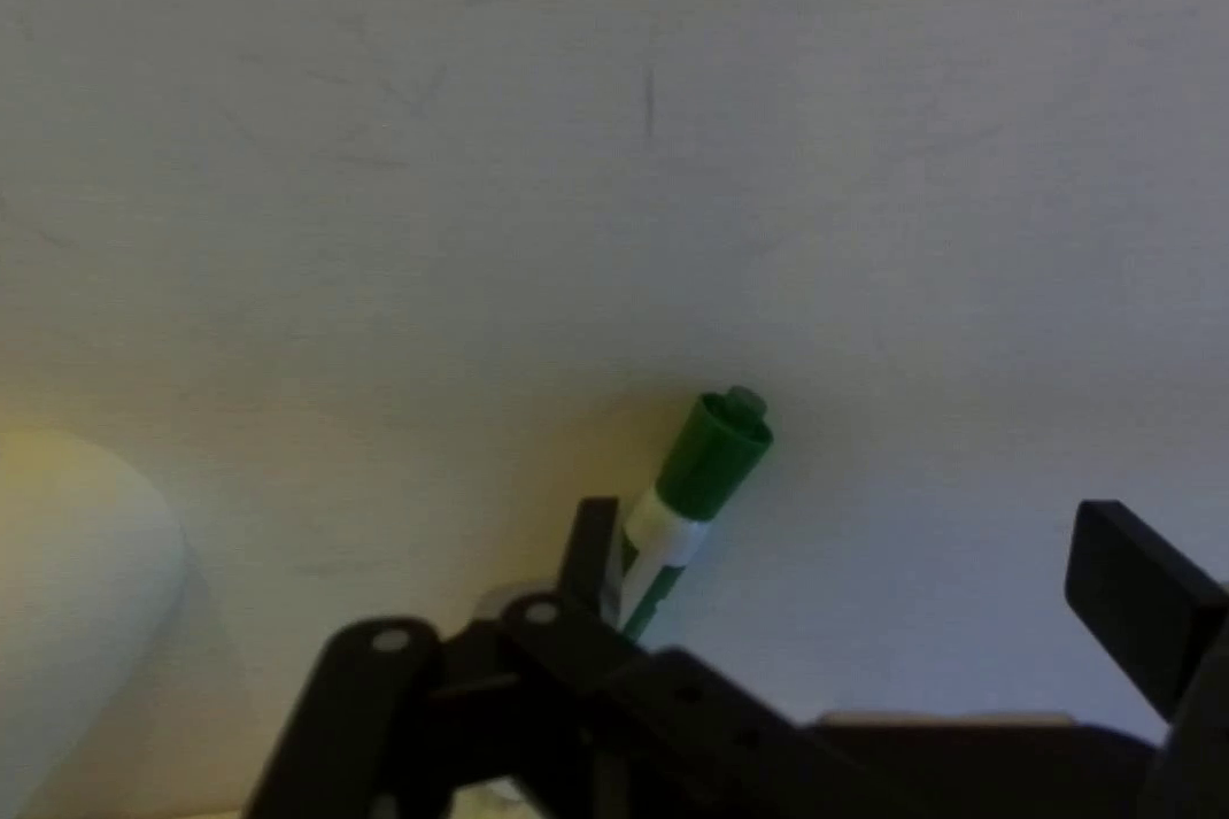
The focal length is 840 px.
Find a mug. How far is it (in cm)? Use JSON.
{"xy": [54, 612], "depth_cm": 17.0}
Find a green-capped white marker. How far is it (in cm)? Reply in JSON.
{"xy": [702, 466], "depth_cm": 18.0}
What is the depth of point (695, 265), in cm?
17.7
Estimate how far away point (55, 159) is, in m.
0.177
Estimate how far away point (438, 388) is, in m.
0.192
